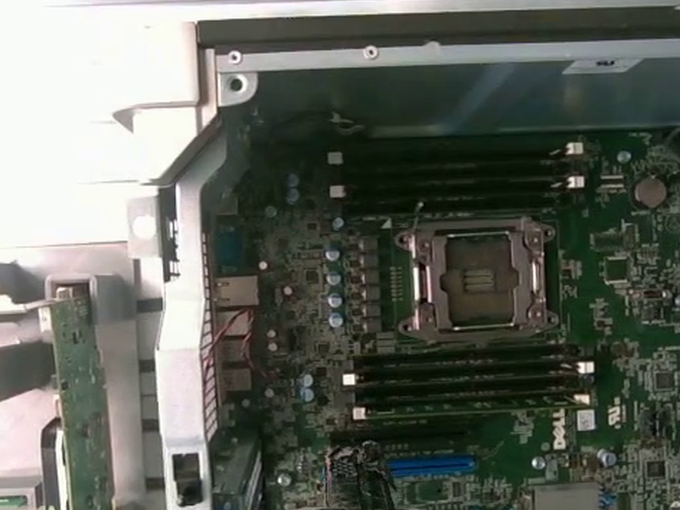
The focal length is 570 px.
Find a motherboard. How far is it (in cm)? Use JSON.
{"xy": [454, 319], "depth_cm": 35.9}
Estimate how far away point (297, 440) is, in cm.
36.2
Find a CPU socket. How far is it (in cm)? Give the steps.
Pixel: (480, 270)
Edges: (414, 283), (543, 278)
Span in the image = sqrt((543 - 414)^2 + (283 - 278)^2) = 129 px
True span ≈ 8.3 cm
Depth = focal length * true span / span in the image = 570 * 8.3 / 129 = 36.7 cm
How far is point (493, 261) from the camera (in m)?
0.359
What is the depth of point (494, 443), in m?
0.366
